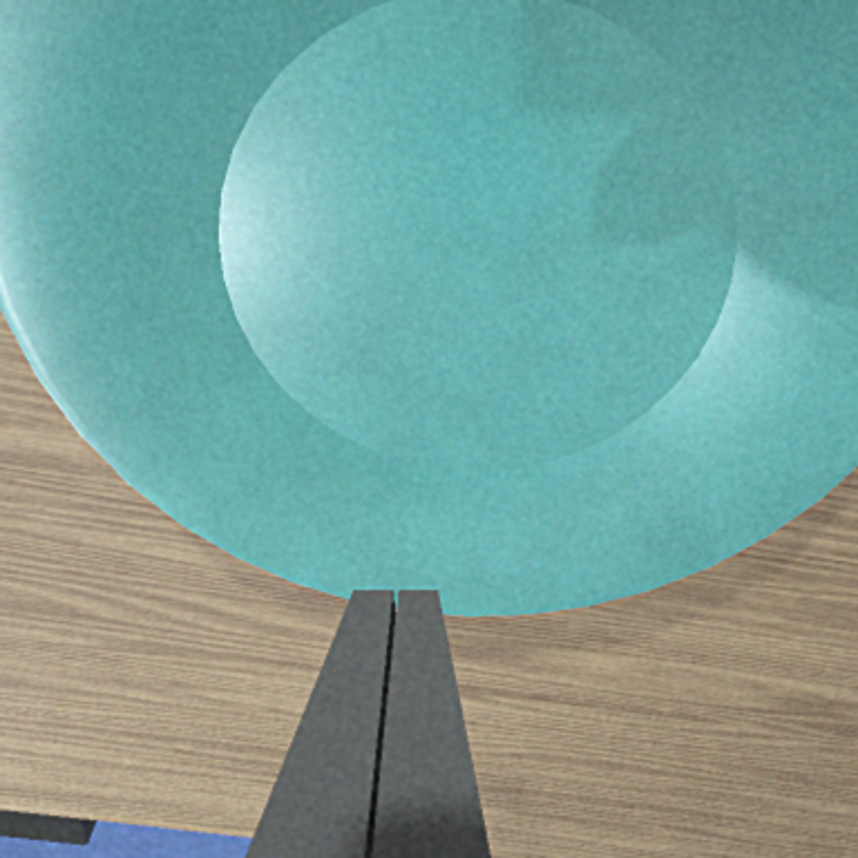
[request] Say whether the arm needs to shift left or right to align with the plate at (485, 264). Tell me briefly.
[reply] Pretty sure it's right.
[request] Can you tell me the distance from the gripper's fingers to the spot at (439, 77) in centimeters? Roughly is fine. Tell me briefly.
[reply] Something like 10 cm.
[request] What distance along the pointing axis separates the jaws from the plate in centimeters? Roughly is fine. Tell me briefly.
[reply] Looks like 8 cm.
